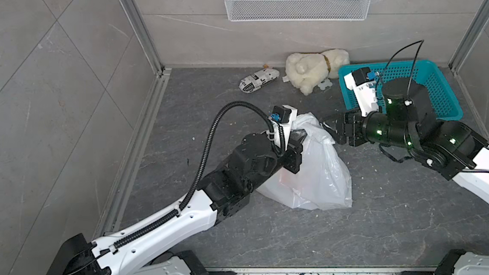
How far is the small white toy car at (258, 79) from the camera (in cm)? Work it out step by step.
Real size: about 16.5 cm
Edge pixels: (239, 89), (278, 69)
Apparent size = sqrt((278 - 239)^2 + (89 - 69)^2) = 44 px
Focal length: about 310 px
Distance = focal length * real size / apparent size = 310 * 16.5 / 44 = 116.2 cm
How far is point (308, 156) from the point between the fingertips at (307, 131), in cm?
6.5
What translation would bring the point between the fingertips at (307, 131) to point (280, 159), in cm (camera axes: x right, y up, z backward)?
-6.0, -4.6, 9.7
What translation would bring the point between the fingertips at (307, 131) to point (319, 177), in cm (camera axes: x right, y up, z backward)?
3.5, -12.3, -4.9
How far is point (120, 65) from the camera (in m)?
1.015
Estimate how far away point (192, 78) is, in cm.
120.8
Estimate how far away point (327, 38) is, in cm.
118.4
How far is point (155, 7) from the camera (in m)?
1.074
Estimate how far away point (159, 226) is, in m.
0.475
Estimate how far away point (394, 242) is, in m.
0.821
